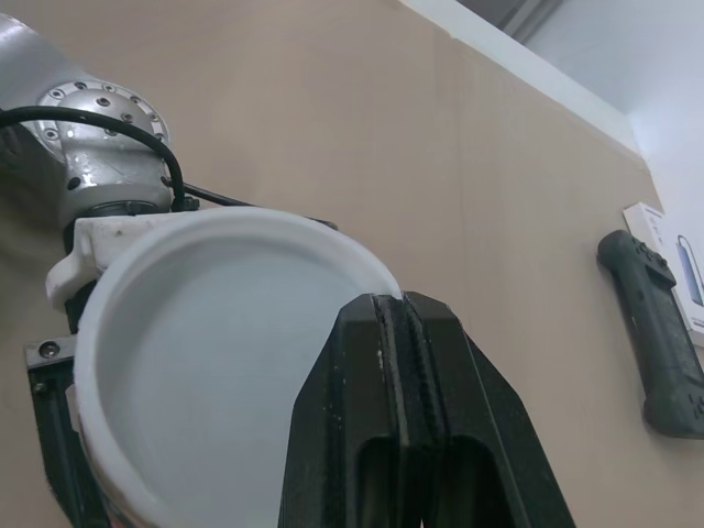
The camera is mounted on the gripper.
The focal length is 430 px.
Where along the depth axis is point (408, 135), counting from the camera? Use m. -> Around 0.403 m.
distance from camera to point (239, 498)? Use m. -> It's roughly 0.083 m from the lens.
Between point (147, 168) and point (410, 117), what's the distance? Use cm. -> I'd say 28.4 cm.
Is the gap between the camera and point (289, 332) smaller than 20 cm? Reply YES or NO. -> YES
